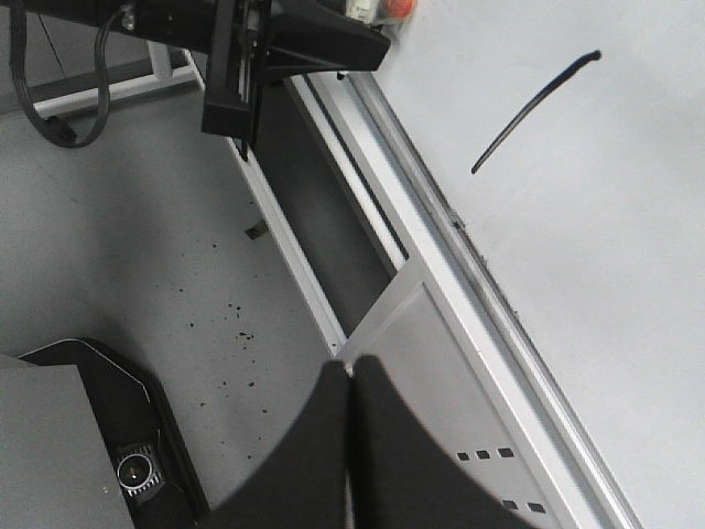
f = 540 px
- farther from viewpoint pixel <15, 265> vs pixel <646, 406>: pixel <15, 265>
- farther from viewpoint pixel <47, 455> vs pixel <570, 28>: pixel <47, 455>
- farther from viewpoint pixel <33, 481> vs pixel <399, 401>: pixel <33, 481>
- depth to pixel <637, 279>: 219mm
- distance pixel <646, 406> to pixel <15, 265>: 1146mm
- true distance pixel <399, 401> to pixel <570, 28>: 177mm
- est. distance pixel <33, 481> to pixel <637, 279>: 648mm
